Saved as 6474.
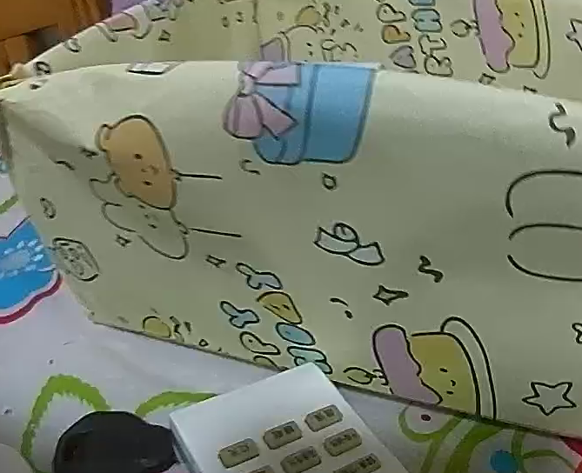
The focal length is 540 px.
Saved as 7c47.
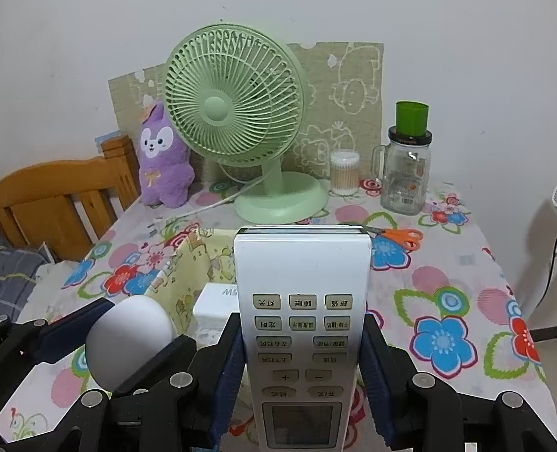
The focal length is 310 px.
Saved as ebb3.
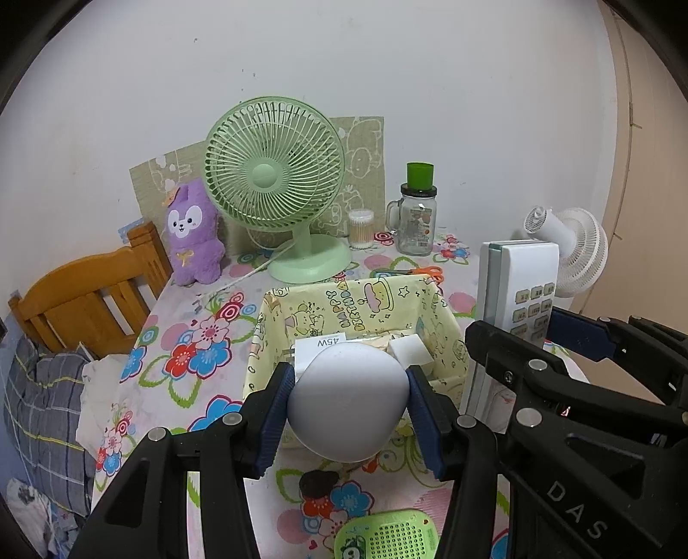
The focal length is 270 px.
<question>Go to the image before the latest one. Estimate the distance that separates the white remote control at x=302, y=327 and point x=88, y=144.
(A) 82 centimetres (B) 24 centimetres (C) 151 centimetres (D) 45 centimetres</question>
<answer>A</answer>
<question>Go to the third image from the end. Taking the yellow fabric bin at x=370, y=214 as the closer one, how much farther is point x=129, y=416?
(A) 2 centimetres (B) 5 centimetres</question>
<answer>B</answer>
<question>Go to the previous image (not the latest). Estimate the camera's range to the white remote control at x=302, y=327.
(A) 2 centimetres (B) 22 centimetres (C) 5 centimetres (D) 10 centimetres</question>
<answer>D</answer>
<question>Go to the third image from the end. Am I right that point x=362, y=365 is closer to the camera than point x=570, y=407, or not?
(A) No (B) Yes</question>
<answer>A</answer>
